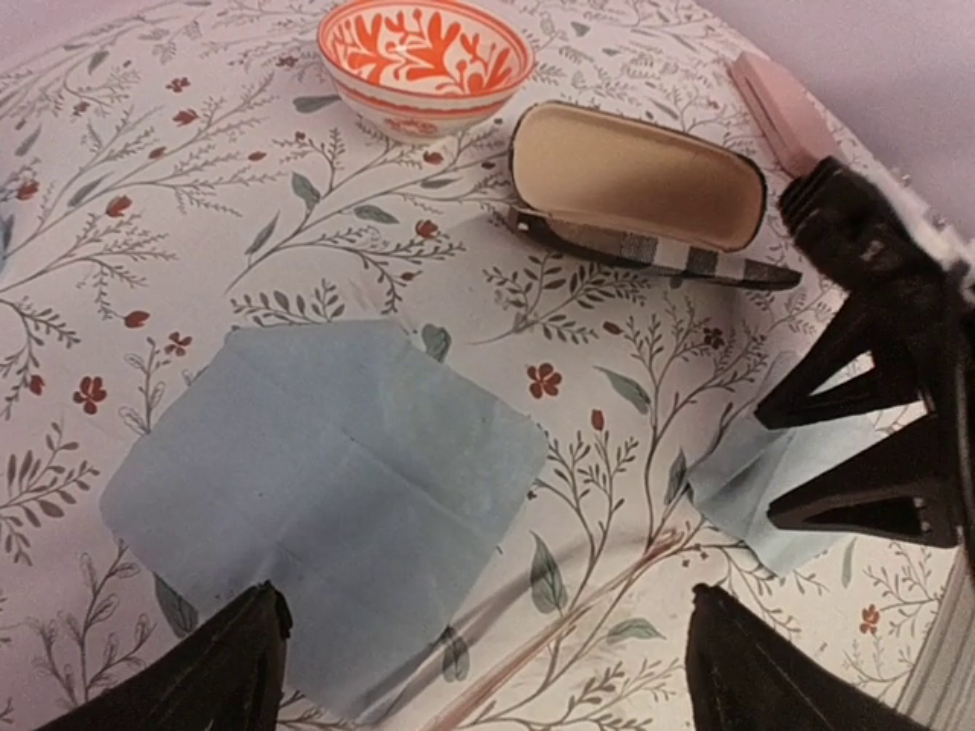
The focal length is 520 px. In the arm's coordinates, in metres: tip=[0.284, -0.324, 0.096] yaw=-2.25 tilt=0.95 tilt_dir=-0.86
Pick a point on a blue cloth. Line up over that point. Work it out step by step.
Blue cloth: pixel (329, 465)
Going straight down, the gripper lands at: (426, 615)
Offset right in the image ≈ -0.038 m
Offset up in the image ≈ 0.054 m
Image right, in the arm's axes = (cos(yaw), sin(yaw)) = (cos(-2.25), sin(-2.25)) = (-0.628, -0.778)
Image up, in the arm's axes = (-sin(yaw), cos(yaw)) = (0.778, -0.628)
Move = offset right * image right + offset up * image up = -0.038 * (-0.628, -0.778) + 0.054 * (0.778, -0.628) = (0.066, -0.004) m
Goal = tip + move = (0.284, -0.324) + (0.066, -0.004) = (0.350, -0.328) m
Length of the move = sqrt(0.066^2 + (-0.004)^2) = 0.066 m
Already lined up (within 0.02 m)? 0.066 >= 0.02, so no
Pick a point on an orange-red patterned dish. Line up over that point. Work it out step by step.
Orange-red patterned dish: pixel (424, 67)
Going straight down, the gripper lands at: (426, 615)
Offset right in the image ≈ -0.020 m
Offset up in the image ≈ 0.291 m
Image right, in the arm's axes = (cos(yaw), sin(yaw)) = (cos(-2.25), sin(-2.25)) = (-0.628, -0.778)
Image up, in the arm's axes = (-sin(yaw), cos(yaw)) = (0.778, -0.628)
Move = offset right * image right + offset up * image up = -0.020 * (-0.628, -0.778) + 0.291 * (0.778, -0.628) = (0.239, -0.167) m
Goal = tip + move = (0.284, -0.324) + (0.239, -0.167) = (0.523, -0.491) m
Length of the move = sqrt(0.239^2 + (-0.167)^2) = 0.292 m
Already lined up (within 0.02 m)? 0.292 >= 0.02, so no
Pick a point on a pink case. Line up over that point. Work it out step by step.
Pink case: pixel (800, 140)
Going straight down, the gripper lands at: (426, 615)
Offset right in the image ≈ 0.277 m
Offset up in the image ≈ 0.315 m
Image right, in the arm's axes = (cos(yaw), sin(yaw)) = (cos(-2.25), sin(-2.25)) = (-0.628, -0.778)
Image up, in the arm's axes = (-sin(yaw), cos(yaw)) = (0.778, -0.628)
Move = offset right * image right + offset up * image up = 0.277 * (-0.628, -0.778) + 0.315 * (0.778, -0.628) = (0.071, -0.413) m
Goal = tip + move = (0.284, -0.324) + (0.071, -0.413) = (0.355, -0.737) m
Length of the move = sqrt(0.071^2 + (-0.413)^2) = 0.419 m
Already lined up (within 0.02 m)? 0.419 >= 0.02, so no
